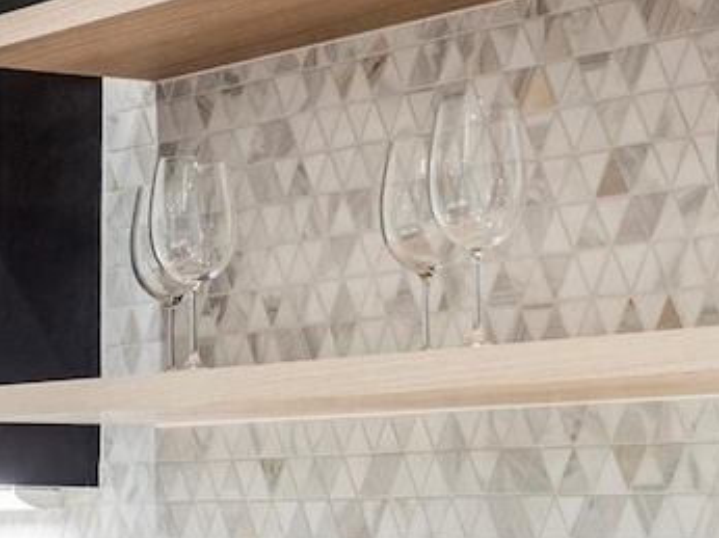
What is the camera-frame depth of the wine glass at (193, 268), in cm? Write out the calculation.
Edges: (191, 154), (191, 368)
Actual span parallel to the image plane ≈ 23.0 cm
Span in pixels = 368 - 154 = 214 px
Focal length ≈ 2340 px
Distance from the camera = focal length × actual span / span in pixels = 2340 × 23.0 / 214 = 251.5 cm
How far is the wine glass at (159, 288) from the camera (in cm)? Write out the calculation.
Edges: (144, 184), (171, 369)
Actual span parallel to the image plane ≈ 20.3 cm
Span in pixels = √((171 - 144)² + (369 - 184)²) = 187 px
Distance from the camera = focal length × actual span / span in pixels = 2340 × 20.3 / 187 = 254.0 cm
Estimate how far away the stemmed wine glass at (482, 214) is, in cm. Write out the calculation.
Edges: (476, 83), (476, 345)
Actual span parallel to the image plane ≈ 24.5 cm
Span in pixels = 345 - 83 = 262 px
Distance from the camera = focal length × actual span / span in pixels = 2340 × 24.5 / 262 = 218.8 cm
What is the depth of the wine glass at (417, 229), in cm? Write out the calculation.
Edges: (390, 144), (430, 346)
Actual span parallel to the image plane ≈ 20.0 cm
Span in pixels = √((430 - 390)² + (346 - 144)²) = 206 px
Distance from the camera = focal length × actual span / span in pixels = 2340 × 20.0 / 206 = 227.2 cm
